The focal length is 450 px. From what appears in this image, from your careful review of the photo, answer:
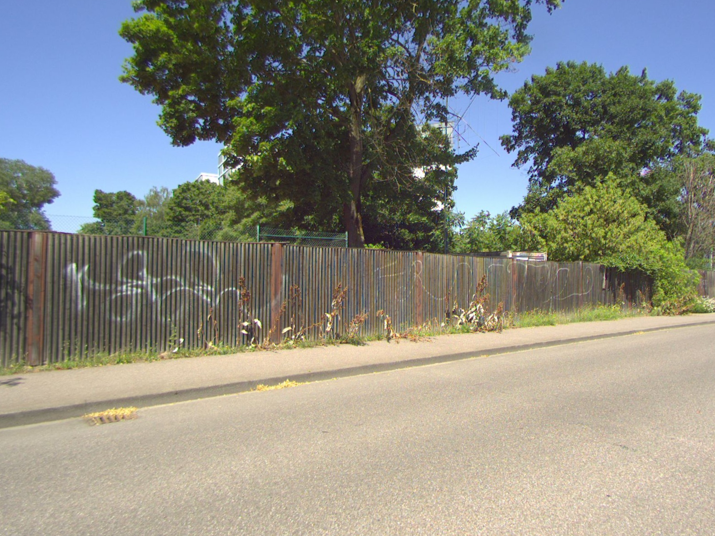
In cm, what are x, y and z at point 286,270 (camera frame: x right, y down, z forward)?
(-150, 4, 950)

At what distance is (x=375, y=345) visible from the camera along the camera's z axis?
30.4 feet

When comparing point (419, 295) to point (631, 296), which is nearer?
point (419, 295)

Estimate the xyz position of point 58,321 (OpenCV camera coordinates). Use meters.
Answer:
(-4.77, 0.82, 7.29)

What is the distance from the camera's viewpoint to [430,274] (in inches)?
470

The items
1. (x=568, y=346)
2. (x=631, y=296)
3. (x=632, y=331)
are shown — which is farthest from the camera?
(x=631, y=296)

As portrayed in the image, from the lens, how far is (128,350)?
25.3 feet

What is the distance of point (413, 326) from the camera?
36.4 feet

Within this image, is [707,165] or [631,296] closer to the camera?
[631,296]

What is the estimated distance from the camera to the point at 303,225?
79.8 ft

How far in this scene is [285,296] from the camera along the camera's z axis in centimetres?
947

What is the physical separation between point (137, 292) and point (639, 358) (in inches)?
365

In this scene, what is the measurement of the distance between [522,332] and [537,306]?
3.61 metres

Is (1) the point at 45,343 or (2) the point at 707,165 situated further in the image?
(2) the point at 707,165

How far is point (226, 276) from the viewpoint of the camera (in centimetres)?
883

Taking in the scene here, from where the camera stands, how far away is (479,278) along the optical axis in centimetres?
1236

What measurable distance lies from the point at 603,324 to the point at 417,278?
21.1ft

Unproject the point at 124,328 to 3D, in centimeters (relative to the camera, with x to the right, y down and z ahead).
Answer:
(-398, 99, 777)

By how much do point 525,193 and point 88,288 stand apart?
24.1 metres

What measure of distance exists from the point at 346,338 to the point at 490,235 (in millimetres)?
23794

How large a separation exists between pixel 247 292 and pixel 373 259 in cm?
326

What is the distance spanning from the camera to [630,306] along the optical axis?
61.7 feet

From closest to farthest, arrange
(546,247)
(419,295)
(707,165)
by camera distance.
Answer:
1. (419,295)
2. (546,247)
3. (707,165)
